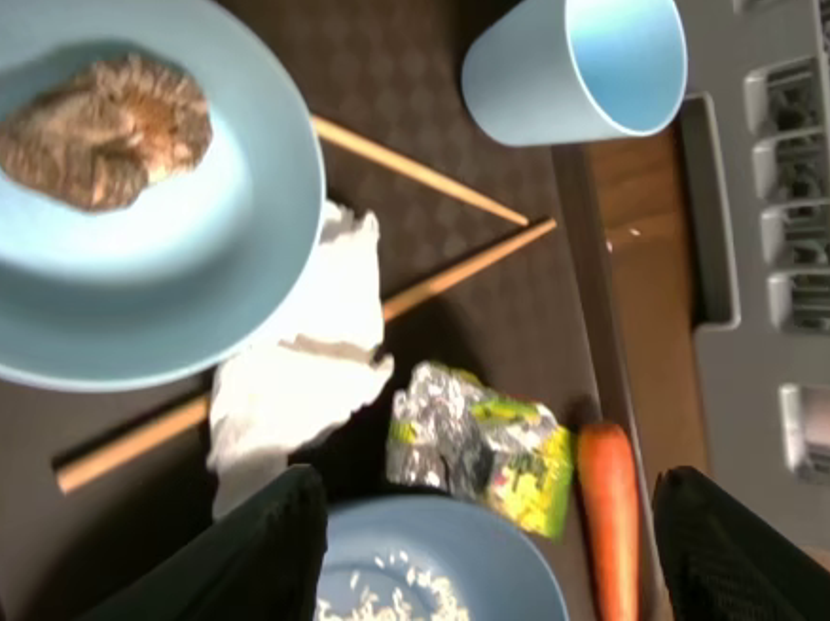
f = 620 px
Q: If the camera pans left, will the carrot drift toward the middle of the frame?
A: no
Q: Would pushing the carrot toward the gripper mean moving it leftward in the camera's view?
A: yes
